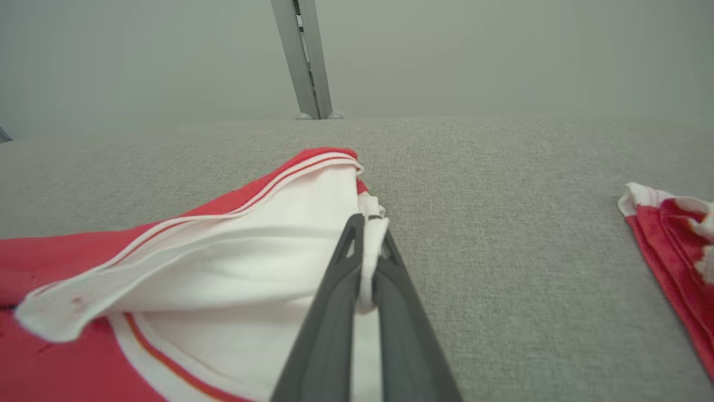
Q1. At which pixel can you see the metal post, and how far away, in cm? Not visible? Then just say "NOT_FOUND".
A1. (299, 57), 54.3 cm

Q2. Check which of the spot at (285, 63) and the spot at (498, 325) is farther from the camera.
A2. the spot at (285, 63)

